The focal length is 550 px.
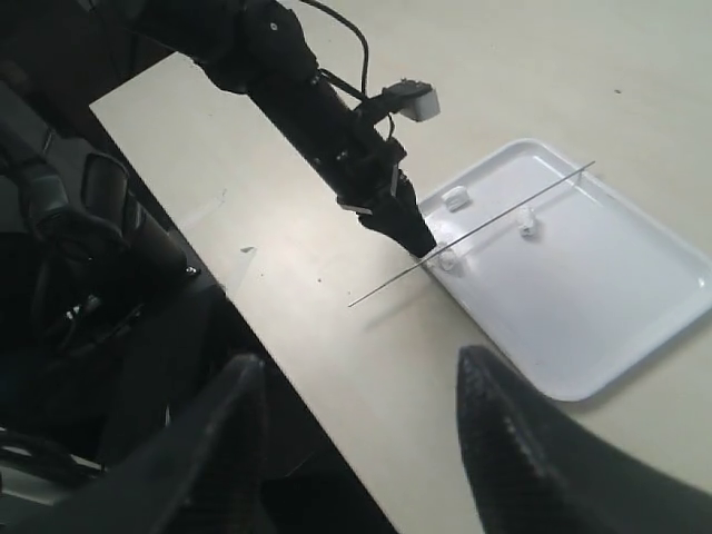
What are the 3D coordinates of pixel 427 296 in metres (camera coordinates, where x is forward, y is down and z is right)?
(0.547, 0.052, 0.074)

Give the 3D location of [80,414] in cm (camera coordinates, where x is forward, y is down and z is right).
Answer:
(57.3, 17.6, -28.3)

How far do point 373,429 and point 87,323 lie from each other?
0.330 m

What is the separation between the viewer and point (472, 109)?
27.36 inches

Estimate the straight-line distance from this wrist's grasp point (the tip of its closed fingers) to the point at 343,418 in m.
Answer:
0.395

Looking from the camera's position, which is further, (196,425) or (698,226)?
(698,226)

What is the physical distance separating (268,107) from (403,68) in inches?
16.81

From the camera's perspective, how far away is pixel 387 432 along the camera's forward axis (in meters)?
0.478

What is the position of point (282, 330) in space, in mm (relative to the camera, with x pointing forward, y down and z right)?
(564, 90, -74)

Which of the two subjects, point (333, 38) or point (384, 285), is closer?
point (384, 285)

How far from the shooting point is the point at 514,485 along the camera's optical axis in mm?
85

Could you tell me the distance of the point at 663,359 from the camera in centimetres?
45.9

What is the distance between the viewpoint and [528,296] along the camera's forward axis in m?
0.521

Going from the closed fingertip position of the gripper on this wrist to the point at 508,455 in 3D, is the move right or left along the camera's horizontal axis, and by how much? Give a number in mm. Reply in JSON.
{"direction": "right", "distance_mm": 23}

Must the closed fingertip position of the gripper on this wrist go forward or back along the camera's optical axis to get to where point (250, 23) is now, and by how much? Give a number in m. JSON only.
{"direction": "forward", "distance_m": 0.237}

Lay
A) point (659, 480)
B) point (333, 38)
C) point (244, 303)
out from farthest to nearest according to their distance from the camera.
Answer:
point (333, 38) > point (244, 303) > point (659, 480)

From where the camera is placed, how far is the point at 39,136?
48.6 cm

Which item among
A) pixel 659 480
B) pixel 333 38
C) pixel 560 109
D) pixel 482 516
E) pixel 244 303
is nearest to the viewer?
pixel 659 480

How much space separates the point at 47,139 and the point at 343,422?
1.196 feet

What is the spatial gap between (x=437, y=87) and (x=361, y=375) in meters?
0.413

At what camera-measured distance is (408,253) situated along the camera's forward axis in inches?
22.96

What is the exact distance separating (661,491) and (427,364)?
0.447 m

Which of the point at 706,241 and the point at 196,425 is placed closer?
the point at 196,425

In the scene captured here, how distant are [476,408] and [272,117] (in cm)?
34.0

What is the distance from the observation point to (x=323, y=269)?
59.7 centimetres

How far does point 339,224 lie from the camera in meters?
0.630

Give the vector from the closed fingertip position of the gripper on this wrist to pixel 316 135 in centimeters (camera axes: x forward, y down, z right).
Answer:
(29.2, -11.6, -3.0)
